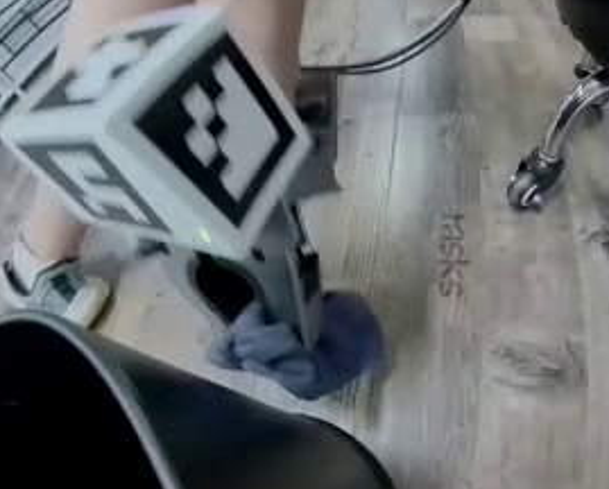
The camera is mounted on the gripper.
Q1. Checking: how far is the point at (277, 87) from the point at (435, 272) (cm)?
A1. 25.6

Q2. how far apart the point at (397, 195) and the point at (73, 227)
[cm]
A2. 42.0

Q3. Camera-to-point at (530, 93) range (cm)?
A3. 44.3

Q4. distance from camera to the point at (349, 263) (cm)?
A4. 36.7

Q5. distance from camera to the point at (277, 87) (cm)?
A5. 13.0

Q6. Which one's further back, the point at (435, 272) or the point at (166, 53)?
A6. point at (435, 272)

Q7. Say whether the point at (73, 227) is located less than 70 cm from the camera that shot this. Yes or no?
A7. yes

Q8. How far back from the lens is the point at (397, 195) (cm)?
A8. 40.1

